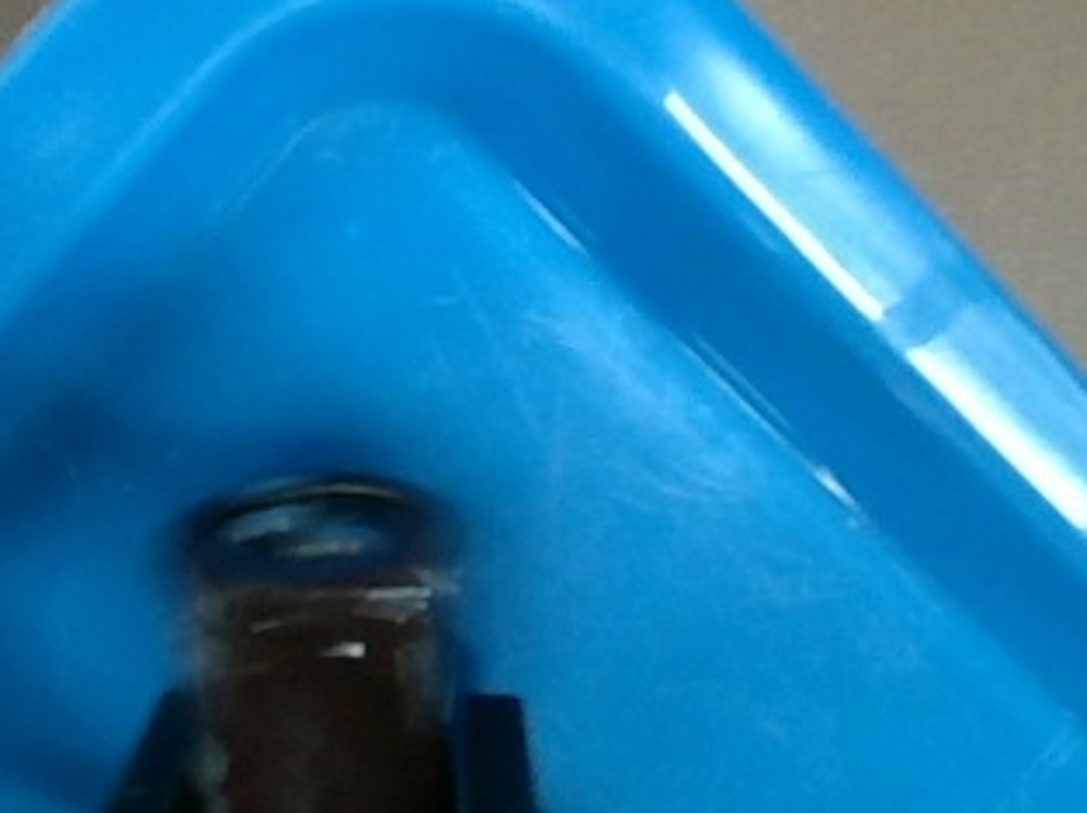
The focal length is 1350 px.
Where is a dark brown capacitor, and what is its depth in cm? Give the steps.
Location: (324, 575)
Edges: (207, 804), (450, 793)
Size in the image = √((450 - 207)² + (804 - 793)²) = 243 px
True size ≈ 2.5 cm
Distance = focal length · true size / size in the image = 1350 · 2.5 / 243 = 13.9 cm
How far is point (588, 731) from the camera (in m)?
0.16
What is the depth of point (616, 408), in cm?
15.4
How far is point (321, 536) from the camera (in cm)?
13.9
